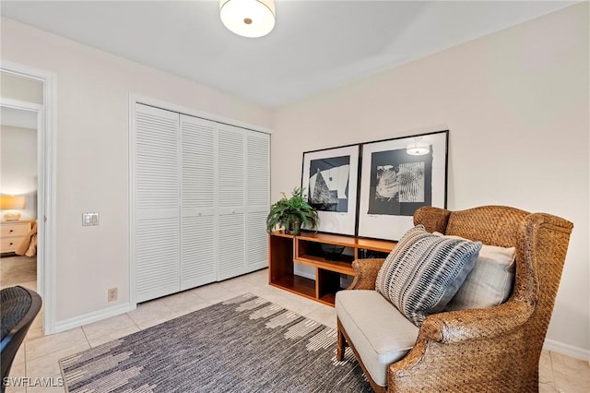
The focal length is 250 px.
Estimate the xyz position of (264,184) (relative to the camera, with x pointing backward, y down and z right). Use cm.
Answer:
(-379, -18, -46)

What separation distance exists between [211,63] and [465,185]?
2610 mm

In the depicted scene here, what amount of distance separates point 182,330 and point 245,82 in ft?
8.49

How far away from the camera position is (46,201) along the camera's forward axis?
2.05 meters

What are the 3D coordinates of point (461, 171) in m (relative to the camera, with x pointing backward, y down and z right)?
(-2.19, -0.22, 1.43)

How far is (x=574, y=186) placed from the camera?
68.5 inches

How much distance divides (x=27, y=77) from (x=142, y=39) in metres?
0.91

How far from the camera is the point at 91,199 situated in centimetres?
226

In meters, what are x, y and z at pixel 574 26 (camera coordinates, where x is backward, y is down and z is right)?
(-1.75, -1.16, 1.92)

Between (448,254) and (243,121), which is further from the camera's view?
(243,121)

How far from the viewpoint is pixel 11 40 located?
6.23 ft

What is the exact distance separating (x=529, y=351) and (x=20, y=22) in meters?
3.81

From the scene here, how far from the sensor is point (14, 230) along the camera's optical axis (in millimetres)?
4508

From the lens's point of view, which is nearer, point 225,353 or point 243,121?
point 225,353

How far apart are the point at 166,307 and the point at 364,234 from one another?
2134mm

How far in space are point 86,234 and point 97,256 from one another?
0.22 meters

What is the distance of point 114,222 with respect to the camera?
2.39 metres

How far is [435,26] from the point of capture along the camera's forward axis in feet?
6.48

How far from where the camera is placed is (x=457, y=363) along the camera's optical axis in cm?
101

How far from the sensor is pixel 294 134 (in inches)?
139

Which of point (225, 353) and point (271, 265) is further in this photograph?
point (271, 265)

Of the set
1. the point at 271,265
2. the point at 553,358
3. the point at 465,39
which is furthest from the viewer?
the point at 271,265

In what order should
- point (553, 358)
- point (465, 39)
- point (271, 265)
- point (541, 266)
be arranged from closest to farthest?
point (541, 266) < point (553, 358) < point (465, 39) < point (271, 265)
